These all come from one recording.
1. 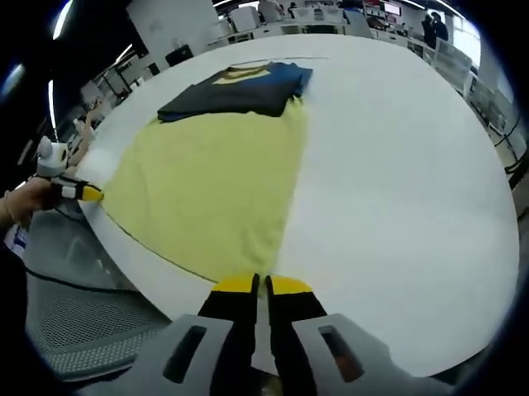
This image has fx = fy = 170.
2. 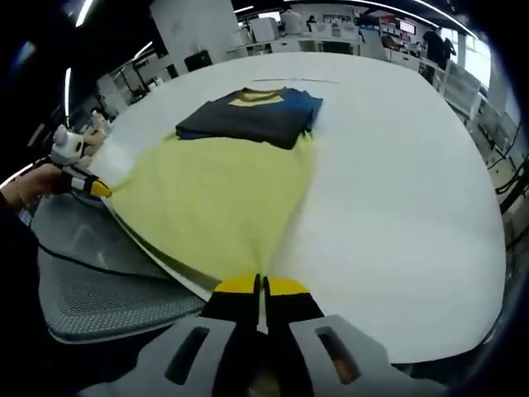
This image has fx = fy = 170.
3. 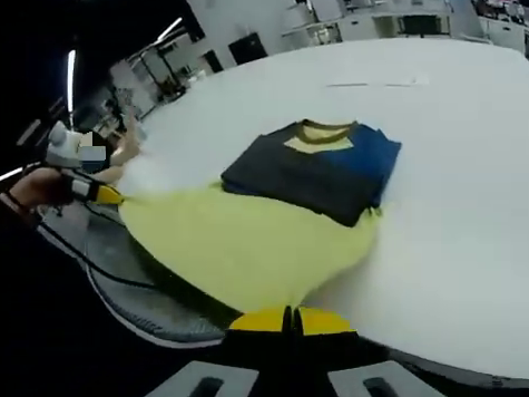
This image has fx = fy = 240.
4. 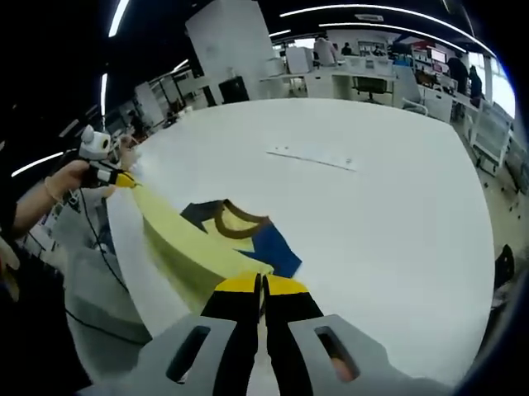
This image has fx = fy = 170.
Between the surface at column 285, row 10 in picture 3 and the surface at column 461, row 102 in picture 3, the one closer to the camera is the surface at column 461, row 102 in picture 3.
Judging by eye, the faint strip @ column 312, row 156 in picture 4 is 46.8 cm from the camera.
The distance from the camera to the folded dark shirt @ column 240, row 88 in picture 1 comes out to 28.4 cm.
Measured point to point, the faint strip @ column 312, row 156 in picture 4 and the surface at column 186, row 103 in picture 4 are 571.4 cm apart.
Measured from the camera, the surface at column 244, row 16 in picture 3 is 242.9 cm away.
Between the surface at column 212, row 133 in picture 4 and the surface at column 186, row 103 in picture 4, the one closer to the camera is the surface at column 212, row 133 in picture 4.
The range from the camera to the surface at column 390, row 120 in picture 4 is 52.1 cm.
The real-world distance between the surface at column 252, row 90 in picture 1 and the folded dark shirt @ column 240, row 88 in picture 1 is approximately 3.9 cm.
